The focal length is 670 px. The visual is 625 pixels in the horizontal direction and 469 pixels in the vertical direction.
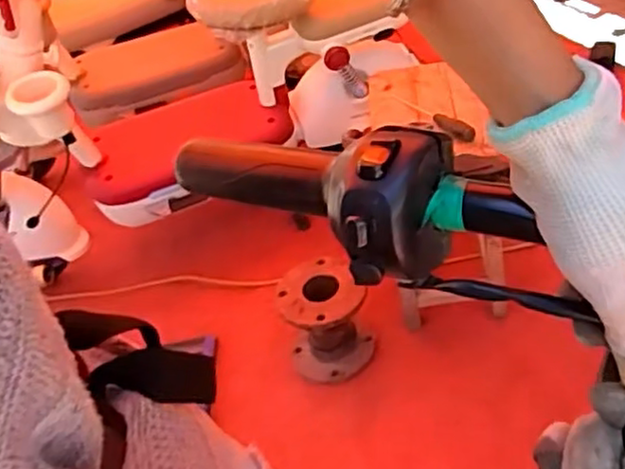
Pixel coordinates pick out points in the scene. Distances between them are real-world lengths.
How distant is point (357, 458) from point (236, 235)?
29.36 inches

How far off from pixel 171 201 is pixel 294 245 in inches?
13.43

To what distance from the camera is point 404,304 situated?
1583mm

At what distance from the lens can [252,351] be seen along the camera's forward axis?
167.0 cm

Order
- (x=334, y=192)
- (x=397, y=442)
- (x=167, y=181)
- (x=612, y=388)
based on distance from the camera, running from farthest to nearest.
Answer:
(x=167, y=181) > (x=397, y=442) > (x=334, y=192) > (x=612, y=388)

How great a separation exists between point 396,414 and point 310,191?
1.239 m

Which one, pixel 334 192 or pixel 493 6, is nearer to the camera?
pixel 493 6

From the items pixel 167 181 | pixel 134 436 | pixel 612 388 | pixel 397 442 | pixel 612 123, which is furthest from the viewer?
pixel 167 181

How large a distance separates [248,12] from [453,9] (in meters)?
1.400

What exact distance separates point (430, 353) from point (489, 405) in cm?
17.3

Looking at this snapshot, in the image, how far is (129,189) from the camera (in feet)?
5.953

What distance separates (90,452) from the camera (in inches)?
12.41

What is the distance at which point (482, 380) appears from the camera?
1.483 m

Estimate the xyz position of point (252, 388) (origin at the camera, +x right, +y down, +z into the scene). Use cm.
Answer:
(-12.3, 33.7, 159.0)

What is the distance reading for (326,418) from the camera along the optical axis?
149.0cm

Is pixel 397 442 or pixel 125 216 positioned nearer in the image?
pixel 397 442

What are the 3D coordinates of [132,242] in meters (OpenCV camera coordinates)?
(-0.476, 0.010, 1.934)

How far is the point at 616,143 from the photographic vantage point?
20.5 centimetres

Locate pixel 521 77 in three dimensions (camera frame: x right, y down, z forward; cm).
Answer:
(6.9, -5.2, 21.0)

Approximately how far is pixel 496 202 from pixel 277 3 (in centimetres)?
138.1

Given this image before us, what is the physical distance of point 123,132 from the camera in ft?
6.394

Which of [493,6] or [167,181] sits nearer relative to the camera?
[493,6]

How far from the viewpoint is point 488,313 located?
154.1 centimetres
